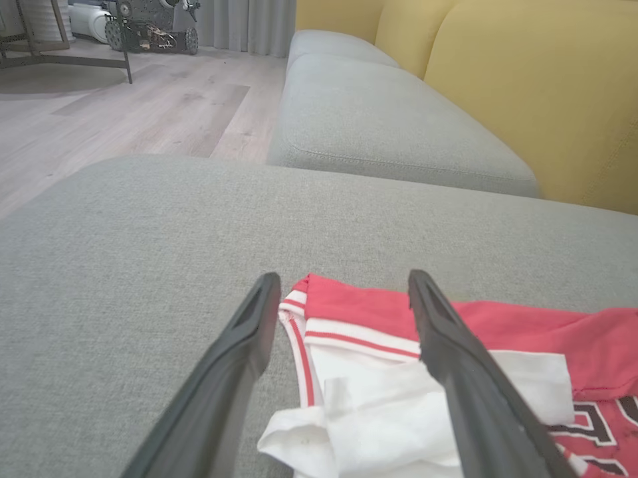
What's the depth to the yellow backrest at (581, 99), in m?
0.611 metres.
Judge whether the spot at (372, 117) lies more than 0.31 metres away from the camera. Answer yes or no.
Yes.
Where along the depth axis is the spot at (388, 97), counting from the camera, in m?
0.857 metres.
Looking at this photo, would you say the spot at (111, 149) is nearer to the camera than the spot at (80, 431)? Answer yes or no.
No.
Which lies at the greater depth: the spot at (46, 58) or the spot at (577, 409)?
The spot at (46, 58).
